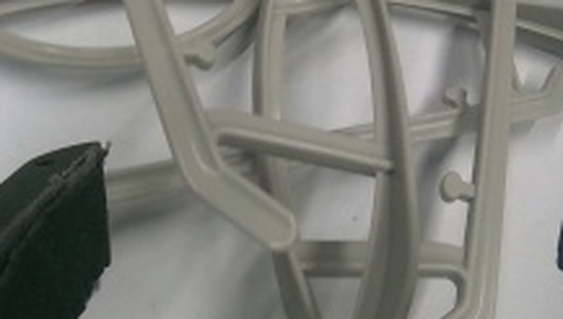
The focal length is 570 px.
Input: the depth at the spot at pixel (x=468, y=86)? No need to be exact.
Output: 24 centimeters
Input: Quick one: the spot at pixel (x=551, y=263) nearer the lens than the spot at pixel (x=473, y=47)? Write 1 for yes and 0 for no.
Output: 1
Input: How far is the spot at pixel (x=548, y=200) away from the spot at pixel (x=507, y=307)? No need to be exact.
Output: 5 centimeters
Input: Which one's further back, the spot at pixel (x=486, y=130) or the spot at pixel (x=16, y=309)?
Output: the spot at pixel (x=486, y=130)
